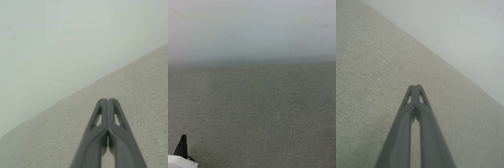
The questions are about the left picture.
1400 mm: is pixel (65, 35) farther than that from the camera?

no

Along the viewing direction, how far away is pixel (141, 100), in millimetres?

308 mm

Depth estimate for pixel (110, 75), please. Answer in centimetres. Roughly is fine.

50 cm

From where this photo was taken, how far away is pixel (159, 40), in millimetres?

607 mm

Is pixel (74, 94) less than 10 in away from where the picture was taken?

no

